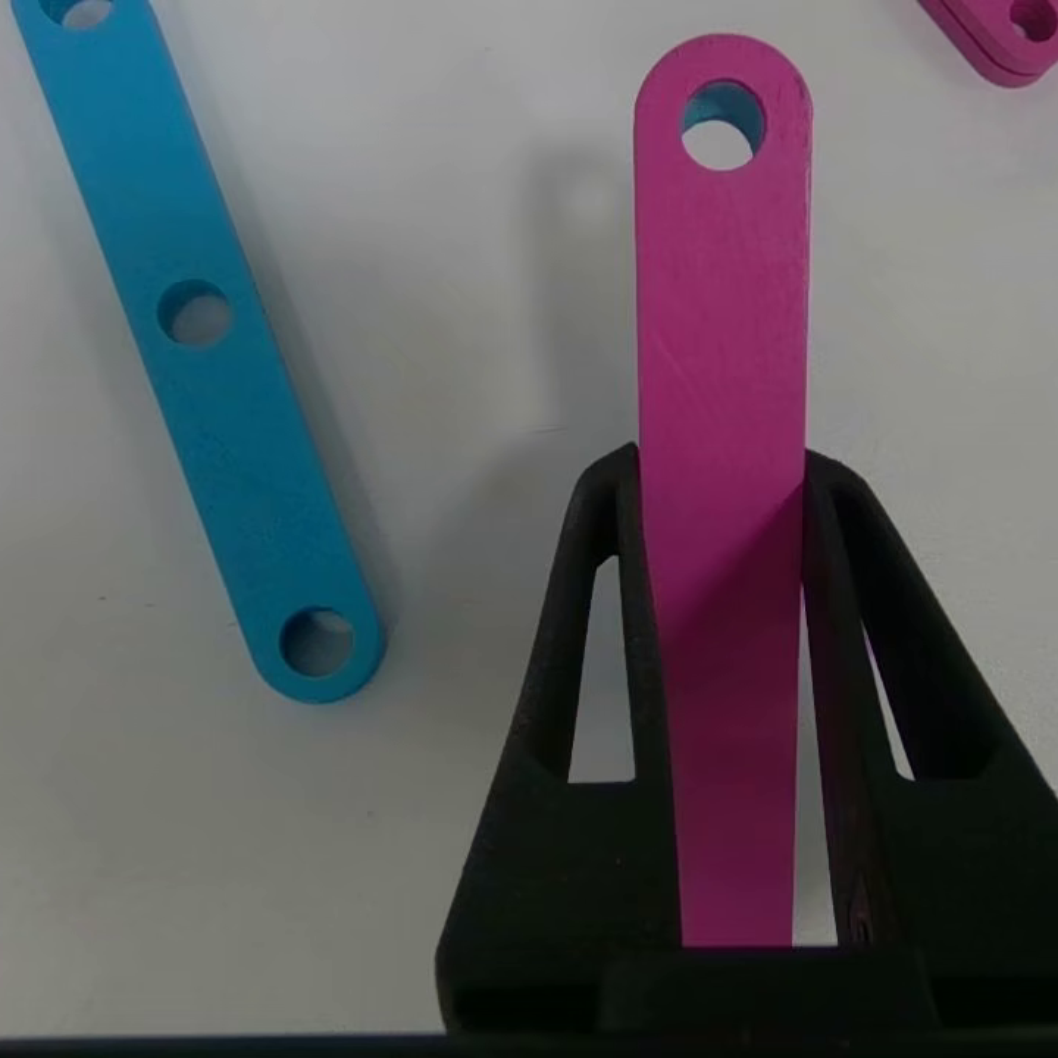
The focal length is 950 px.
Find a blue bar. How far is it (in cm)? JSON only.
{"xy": [206, 340], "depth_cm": 14.3}
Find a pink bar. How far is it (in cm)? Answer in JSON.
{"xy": [722, 366], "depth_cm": 10.9}
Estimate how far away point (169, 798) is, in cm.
13.6
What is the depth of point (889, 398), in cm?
16.0
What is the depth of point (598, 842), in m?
0.074
